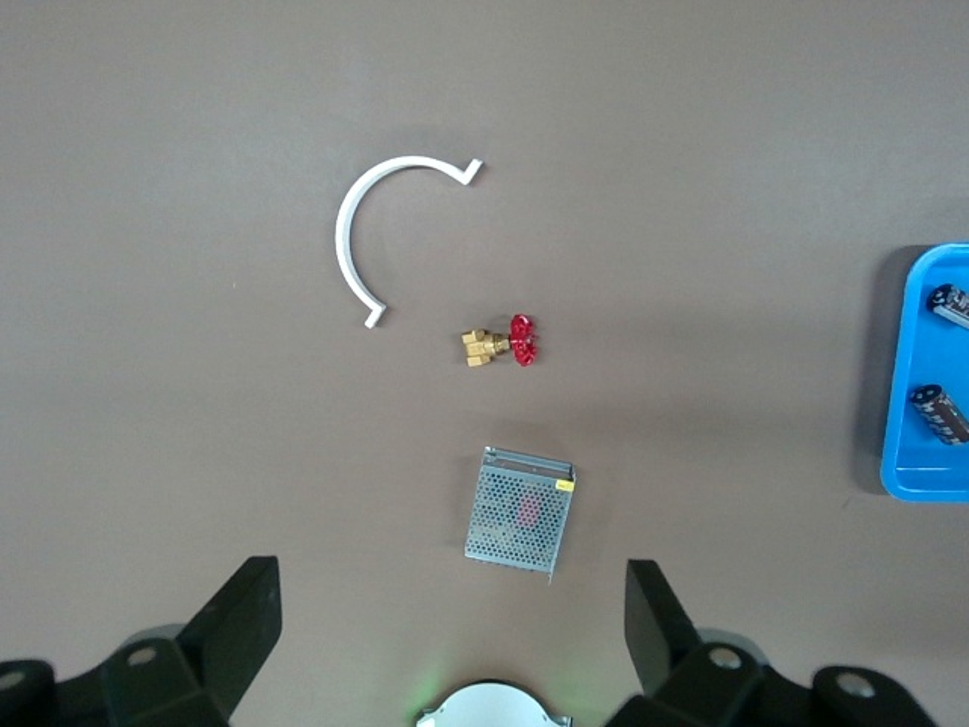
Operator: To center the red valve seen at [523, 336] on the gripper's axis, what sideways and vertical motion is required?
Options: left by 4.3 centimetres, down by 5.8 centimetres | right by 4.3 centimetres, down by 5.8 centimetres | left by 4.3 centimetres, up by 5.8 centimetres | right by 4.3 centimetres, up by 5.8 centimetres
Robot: right by 4.3 centimetres, up by 5.8 centimetres
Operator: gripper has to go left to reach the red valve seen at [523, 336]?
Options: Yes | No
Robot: No
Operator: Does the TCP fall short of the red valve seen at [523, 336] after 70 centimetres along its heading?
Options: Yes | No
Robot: No
